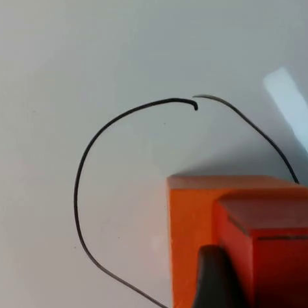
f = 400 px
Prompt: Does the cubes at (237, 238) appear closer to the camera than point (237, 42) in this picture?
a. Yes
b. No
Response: a

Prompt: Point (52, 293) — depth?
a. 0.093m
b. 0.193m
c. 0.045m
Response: b

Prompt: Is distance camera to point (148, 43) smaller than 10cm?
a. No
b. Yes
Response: a

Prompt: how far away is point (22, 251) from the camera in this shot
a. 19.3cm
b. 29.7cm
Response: a

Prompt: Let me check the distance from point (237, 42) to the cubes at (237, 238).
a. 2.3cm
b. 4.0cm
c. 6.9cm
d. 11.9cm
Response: d

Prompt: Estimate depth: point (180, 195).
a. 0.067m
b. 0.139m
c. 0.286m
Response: b

